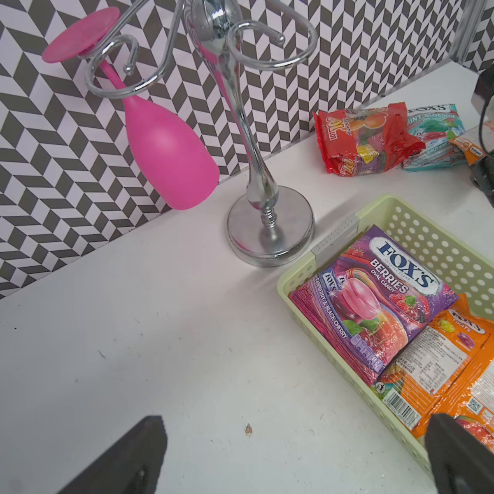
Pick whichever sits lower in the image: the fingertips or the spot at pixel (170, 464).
The spot at pixel (170, 464).
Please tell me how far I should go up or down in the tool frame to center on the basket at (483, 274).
71 mm down.
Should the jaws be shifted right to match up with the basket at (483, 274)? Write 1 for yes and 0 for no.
1
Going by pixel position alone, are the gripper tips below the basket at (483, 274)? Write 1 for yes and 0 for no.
1.
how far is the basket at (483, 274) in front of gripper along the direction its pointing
229 mm forward.
